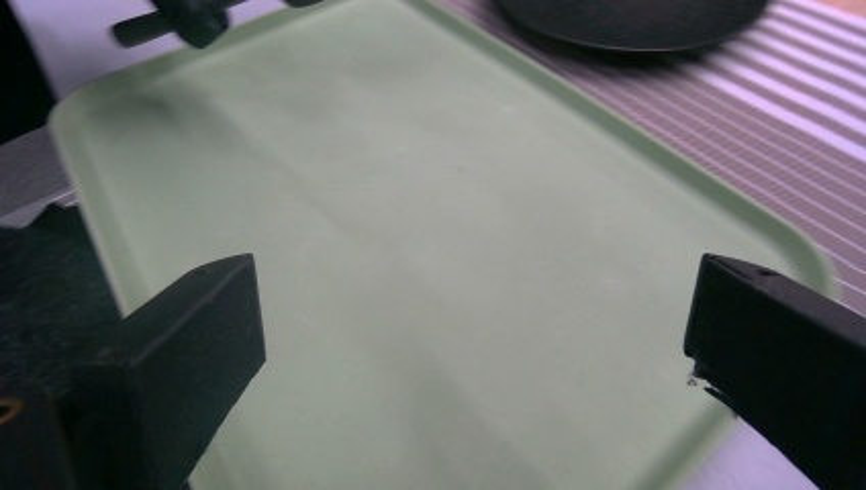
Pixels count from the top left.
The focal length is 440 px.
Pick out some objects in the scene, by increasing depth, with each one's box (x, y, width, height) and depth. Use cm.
- light green tray: [51, 0, 780, 490], 21.3 cm
- dark green cloth: [0, 208, 121, 188], 21.3 cm
- striped placemat: [439, 0, 427, 314], 27.1 cm

